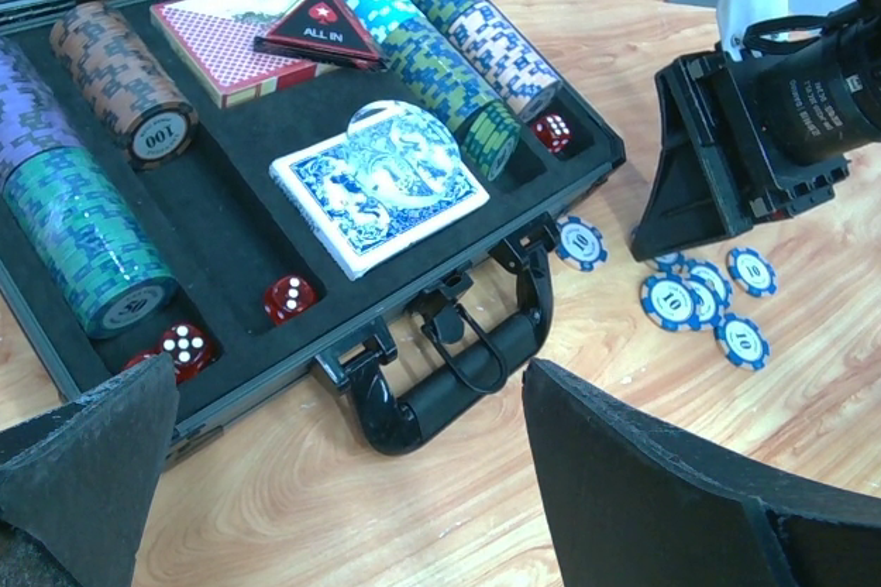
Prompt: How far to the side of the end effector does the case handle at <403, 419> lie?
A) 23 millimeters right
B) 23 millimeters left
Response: A

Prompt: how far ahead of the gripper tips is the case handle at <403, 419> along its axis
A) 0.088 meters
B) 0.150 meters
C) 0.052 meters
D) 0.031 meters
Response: C

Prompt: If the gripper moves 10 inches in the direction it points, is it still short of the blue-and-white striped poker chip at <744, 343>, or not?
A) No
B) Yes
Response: A

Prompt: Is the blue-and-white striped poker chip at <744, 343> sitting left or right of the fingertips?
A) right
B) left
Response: A

